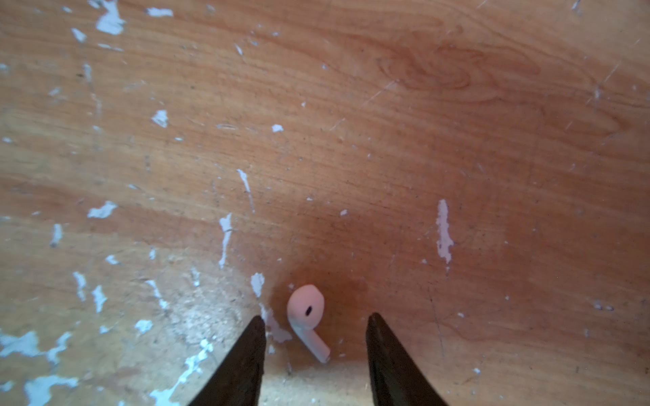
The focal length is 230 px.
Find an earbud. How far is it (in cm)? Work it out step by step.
Position in the image: (305, 306)
Edge pixels: (303, 285), (310, 351)
Apparent size = sqrt((310 - 303)**2 + (351 - 285)**2) = 66 px
Physical size ~ 2.9 cm
Depth = focal length * physical size / apparent size = 230 * 2.9 / 66 = 10.1 cm
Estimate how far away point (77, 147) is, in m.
0.10
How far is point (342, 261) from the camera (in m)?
0.11
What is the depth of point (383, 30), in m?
0.11
